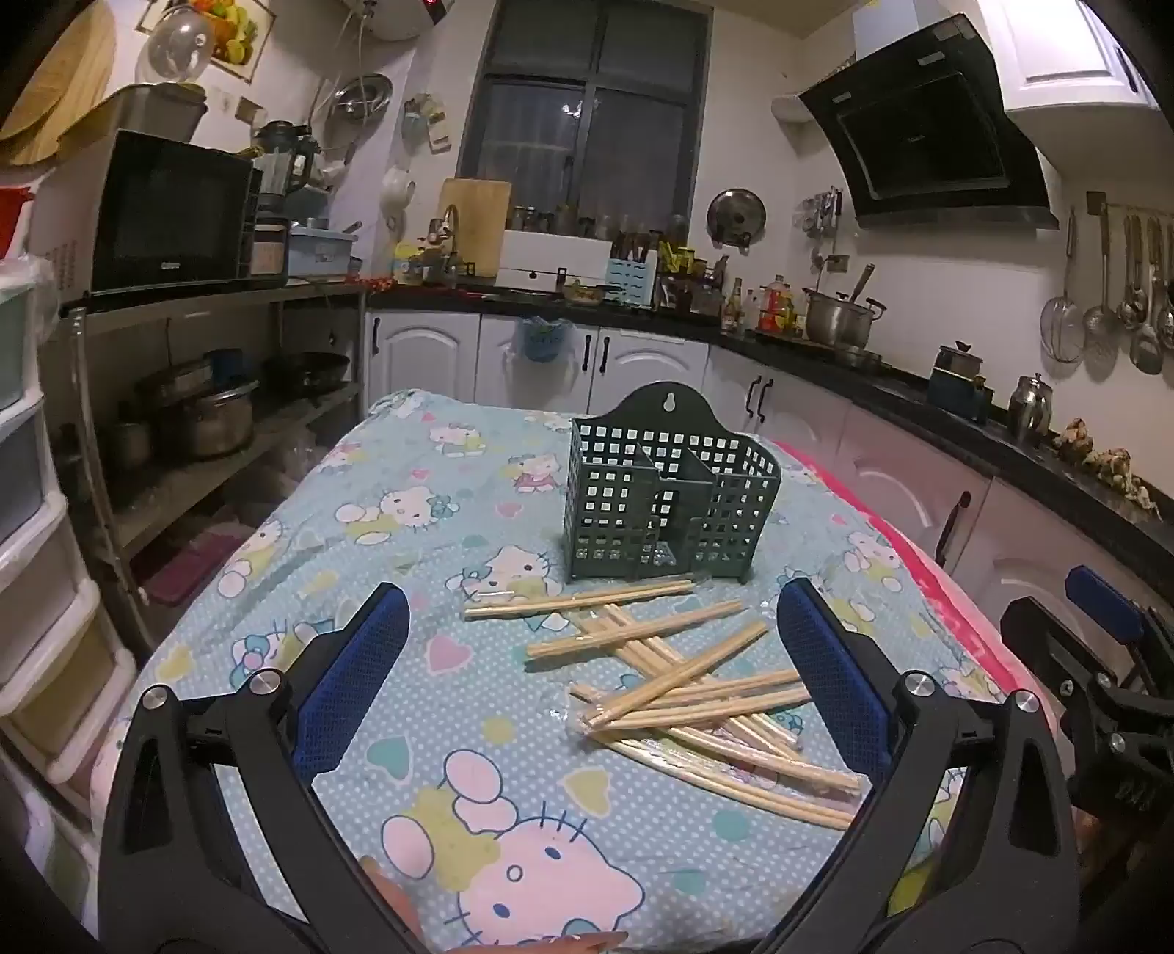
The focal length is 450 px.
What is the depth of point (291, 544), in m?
0.344
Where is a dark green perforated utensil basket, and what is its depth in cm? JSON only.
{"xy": [666, 492], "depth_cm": 36.2}
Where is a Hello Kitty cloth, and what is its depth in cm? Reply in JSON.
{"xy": [515, 829], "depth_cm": 16.5}
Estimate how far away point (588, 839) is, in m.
0.165
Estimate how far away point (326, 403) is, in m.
1.199
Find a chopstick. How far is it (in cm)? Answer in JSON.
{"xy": [670, 624], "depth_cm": 32.2}
